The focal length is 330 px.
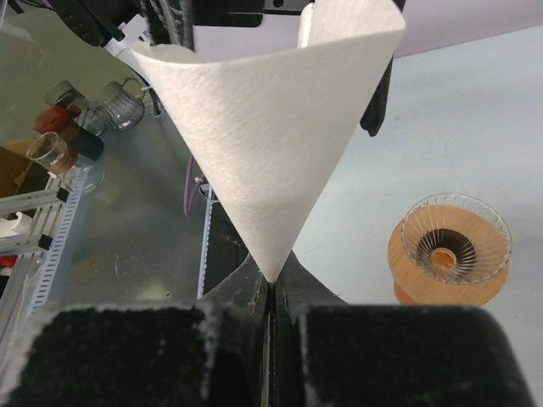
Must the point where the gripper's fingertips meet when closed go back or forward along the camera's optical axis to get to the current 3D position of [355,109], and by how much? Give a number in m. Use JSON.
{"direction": "back", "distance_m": 0.075}

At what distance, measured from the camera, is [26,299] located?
66.7 cm

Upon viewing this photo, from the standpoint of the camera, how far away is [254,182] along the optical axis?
79 millimetres

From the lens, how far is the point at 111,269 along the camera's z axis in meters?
0.65

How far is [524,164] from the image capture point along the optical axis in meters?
0.53

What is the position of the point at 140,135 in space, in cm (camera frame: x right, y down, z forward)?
(-33.9, -17.7, 83.1)

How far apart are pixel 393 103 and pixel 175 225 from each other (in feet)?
1.64

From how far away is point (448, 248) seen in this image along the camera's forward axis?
0.37m

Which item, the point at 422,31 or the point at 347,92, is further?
the point at 422,31

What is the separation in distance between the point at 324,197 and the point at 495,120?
332 mm

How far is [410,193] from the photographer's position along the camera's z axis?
1.831ft

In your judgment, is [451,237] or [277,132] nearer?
[277,132]

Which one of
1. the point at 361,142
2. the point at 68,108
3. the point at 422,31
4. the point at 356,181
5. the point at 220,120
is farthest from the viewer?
the point at 68,108

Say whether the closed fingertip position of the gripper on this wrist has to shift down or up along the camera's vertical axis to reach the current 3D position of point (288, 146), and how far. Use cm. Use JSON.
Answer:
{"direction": "up", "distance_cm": 3.0}

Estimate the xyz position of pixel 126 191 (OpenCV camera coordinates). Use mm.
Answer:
(-335, -32, 746)

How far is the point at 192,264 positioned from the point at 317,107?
1.883 ft

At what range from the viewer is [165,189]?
0.72m

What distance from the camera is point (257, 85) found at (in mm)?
61

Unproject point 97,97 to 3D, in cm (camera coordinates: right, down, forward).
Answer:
(-44.1, -26.8, 81.3)

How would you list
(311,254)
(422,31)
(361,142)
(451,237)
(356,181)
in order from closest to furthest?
(451,237) → (311,254) → (356,181) → (361,142) → (422,31)

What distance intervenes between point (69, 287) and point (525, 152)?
86.7 cm

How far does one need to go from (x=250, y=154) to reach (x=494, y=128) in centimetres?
64.8

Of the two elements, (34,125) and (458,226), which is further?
(34,125)

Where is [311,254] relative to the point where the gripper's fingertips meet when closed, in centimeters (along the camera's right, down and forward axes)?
(6.2, 6.5, 40.4)

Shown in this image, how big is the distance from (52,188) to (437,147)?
86.5 centimetres

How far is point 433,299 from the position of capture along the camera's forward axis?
0.34 metres

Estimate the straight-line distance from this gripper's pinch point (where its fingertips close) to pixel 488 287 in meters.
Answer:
0.29
